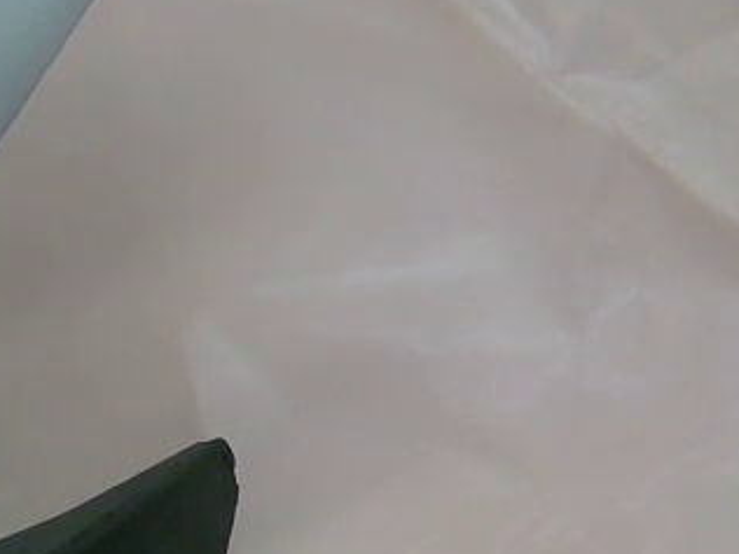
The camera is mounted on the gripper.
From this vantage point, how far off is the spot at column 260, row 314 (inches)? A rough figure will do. 13 in, roughly.
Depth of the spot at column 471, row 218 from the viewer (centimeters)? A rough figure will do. Close to 32 cm.
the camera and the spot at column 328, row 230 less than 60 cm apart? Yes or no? Yes
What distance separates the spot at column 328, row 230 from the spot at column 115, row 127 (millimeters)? My estimate is 74 mm.
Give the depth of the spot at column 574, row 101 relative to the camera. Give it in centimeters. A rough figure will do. 33 cm.
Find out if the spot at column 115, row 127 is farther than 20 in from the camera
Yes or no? No
